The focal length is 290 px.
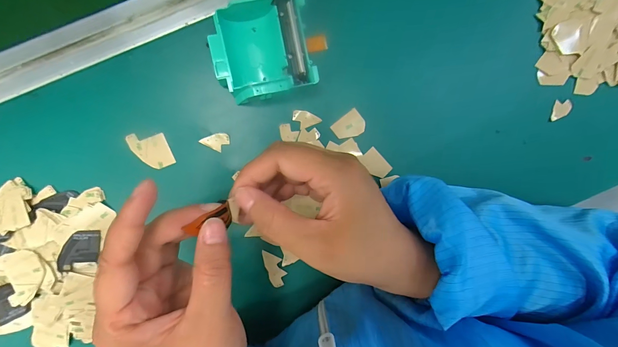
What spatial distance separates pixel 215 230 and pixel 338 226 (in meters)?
0.072

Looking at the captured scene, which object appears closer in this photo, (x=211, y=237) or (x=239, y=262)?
(x=211, y=237)

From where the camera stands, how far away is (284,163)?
17.2 cm

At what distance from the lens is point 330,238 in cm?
16.7

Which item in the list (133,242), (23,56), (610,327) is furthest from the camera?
(23,56)

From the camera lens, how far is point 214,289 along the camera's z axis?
0.163 metres

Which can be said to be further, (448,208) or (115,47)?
(115,47)

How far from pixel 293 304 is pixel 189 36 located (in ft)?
0.881

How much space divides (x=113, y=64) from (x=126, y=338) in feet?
0.729

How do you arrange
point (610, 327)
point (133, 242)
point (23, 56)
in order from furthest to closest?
point (23, 56) > point (610, 327) > point (133, 242)

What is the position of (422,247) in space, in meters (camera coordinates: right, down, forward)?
(0.073, 0.047, 0.188)

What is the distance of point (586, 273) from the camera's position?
20.6 centimetres

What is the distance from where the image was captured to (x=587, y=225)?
9.26 inches

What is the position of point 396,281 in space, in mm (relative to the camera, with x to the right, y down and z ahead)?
(55, 67, 182)

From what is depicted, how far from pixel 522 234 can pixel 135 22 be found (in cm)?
36.1

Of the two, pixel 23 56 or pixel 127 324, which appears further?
pixel 23 56

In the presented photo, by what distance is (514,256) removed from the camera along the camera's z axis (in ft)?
0.683

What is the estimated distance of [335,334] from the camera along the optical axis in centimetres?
19.4

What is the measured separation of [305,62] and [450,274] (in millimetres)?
182

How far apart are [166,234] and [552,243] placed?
266mm

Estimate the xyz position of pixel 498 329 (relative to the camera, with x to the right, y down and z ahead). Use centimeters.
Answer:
(12.7, 10.4, 19.5)

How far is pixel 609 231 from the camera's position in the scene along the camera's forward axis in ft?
0.775

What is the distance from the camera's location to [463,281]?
16.8cm
